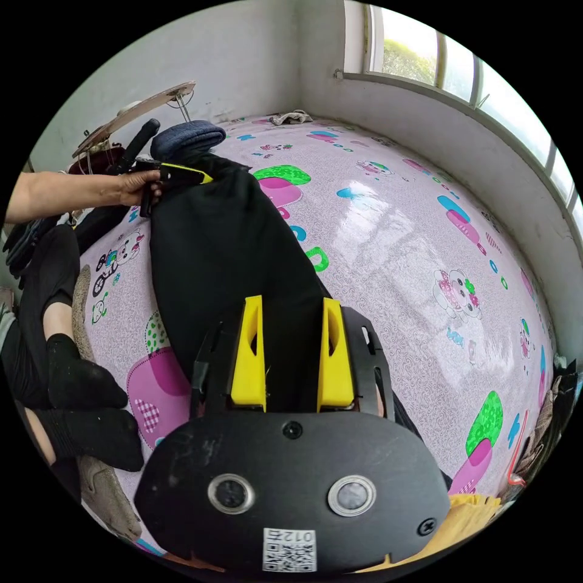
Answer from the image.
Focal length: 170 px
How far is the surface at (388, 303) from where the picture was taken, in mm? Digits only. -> 554
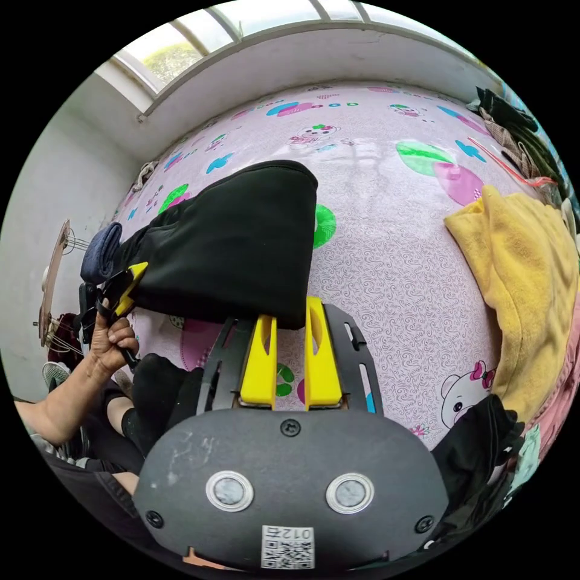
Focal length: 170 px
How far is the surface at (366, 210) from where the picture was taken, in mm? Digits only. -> 518
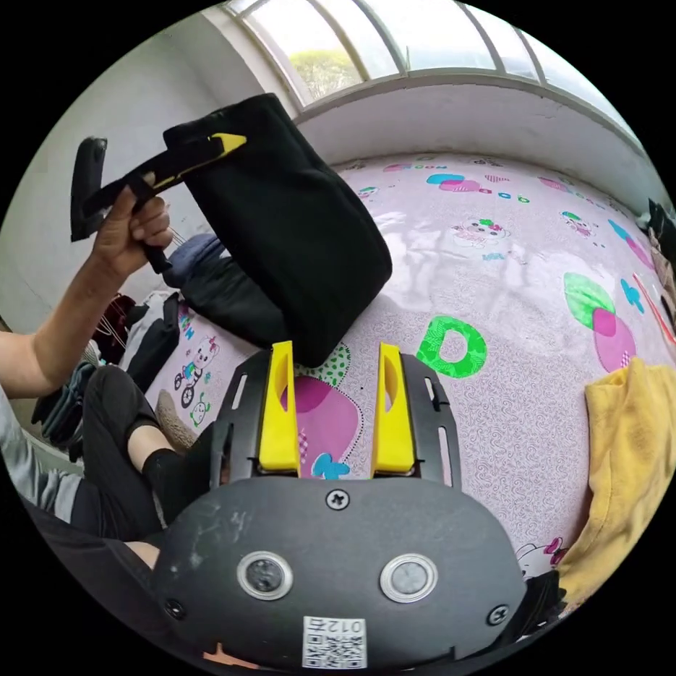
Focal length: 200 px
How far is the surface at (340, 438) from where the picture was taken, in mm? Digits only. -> 588
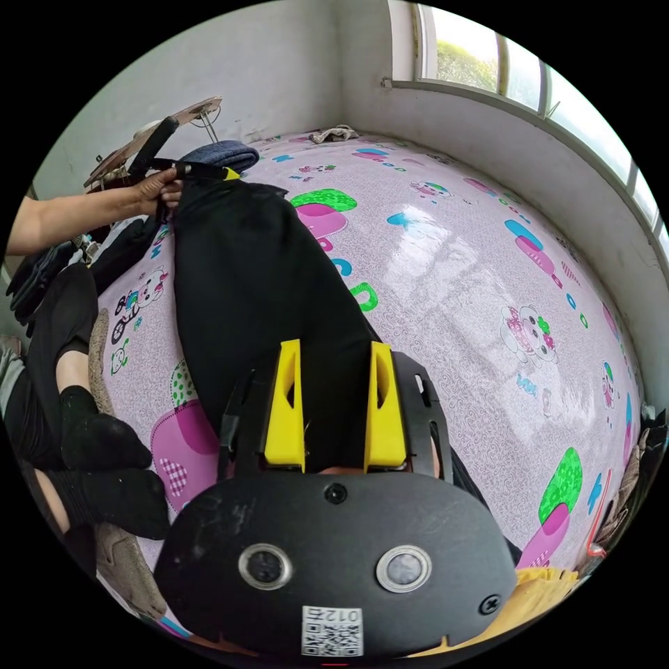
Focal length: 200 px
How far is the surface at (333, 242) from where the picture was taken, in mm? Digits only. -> 762
